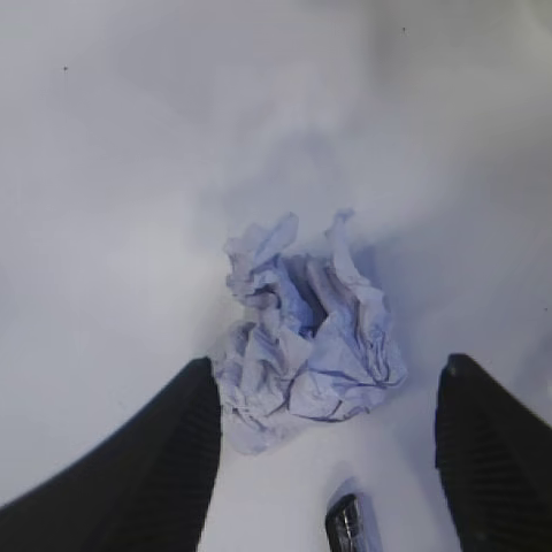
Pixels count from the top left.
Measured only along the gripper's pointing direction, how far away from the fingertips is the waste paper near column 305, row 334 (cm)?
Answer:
Something like 4.1cm.
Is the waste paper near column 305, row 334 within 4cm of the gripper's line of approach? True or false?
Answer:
True.
